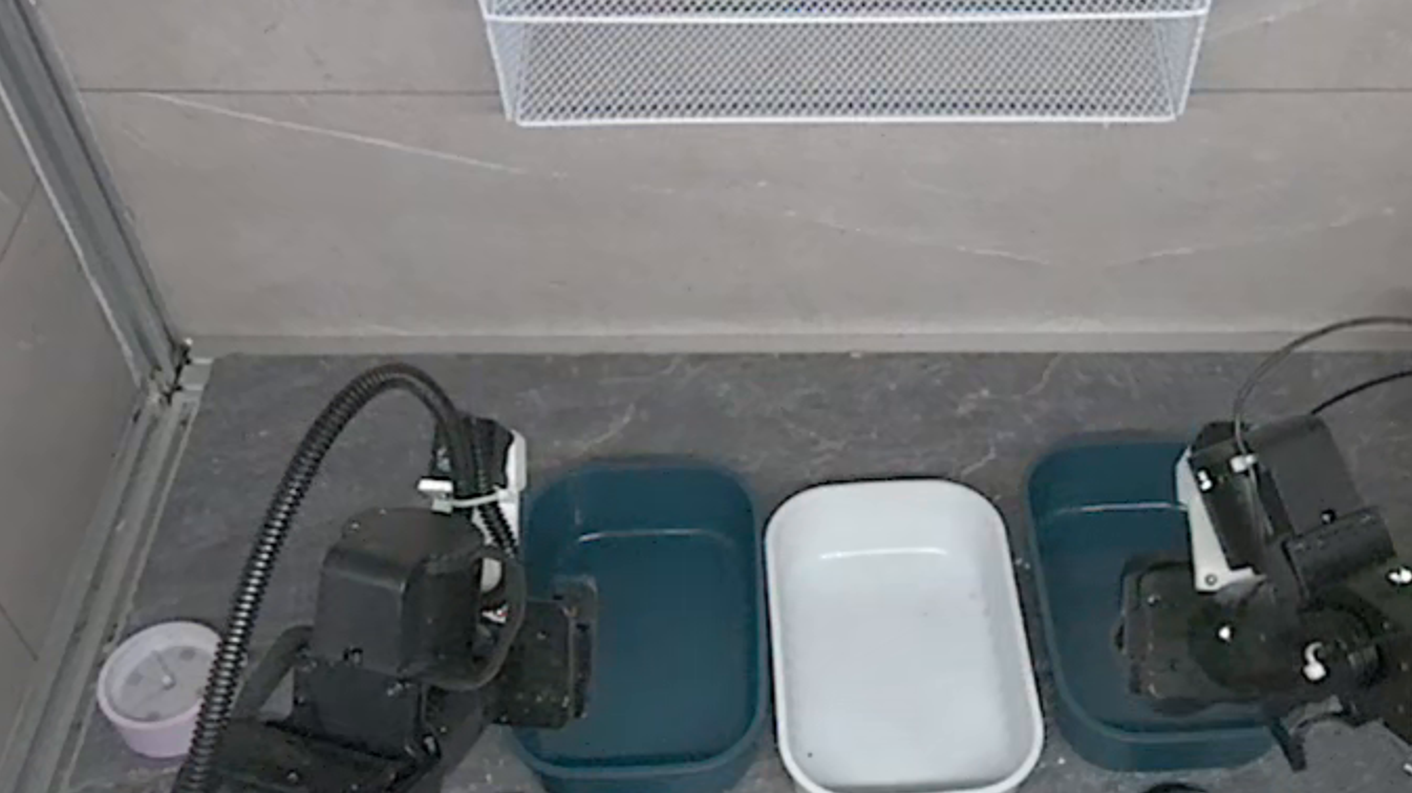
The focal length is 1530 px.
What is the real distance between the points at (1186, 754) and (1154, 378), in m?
0.350
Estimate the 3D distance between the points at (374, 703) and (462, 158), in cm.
63.7
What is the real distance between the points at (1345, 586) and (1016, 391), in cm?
58.6
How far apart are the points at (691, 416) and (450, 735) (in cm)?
58.6
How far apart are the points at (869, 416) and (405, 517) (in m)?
0.611
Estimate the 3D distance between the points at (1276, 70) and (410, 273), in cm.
67.7
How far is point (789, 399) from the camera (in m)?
1.207
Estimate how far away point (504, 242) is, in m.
1.205
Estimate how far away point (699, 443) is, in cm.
118.0
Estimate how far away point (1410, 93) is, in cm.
108.8
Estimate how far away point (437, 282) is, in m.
1.224
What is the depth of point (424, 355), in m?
1.220
